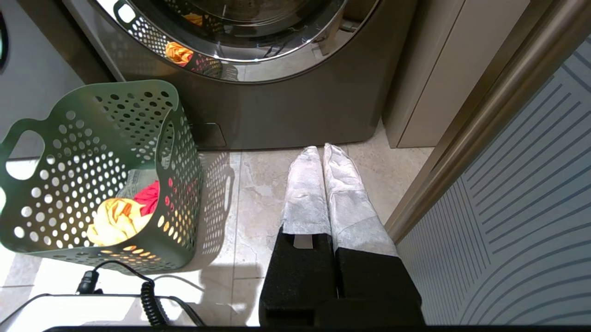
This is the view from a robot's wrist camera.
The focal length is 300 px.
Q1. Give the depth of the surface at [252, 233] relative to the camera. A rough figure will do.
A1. About 32 in

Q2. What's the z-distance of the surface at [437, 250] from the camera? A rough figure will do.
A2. About 21 in

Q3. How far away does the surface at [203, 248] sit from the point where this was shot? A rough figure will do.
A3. About 31 in

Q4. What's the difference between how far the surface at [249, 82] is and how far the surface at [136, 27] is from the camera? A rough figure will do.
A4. About 4 in

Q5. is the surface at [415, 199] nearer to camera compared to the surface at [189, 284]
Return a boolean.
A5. True

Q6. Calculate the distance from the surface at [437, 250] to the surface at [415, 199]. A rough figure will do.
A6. About 4 in

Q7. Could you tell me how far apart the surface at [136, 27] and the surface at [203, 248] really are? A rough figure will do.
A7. About 21 in

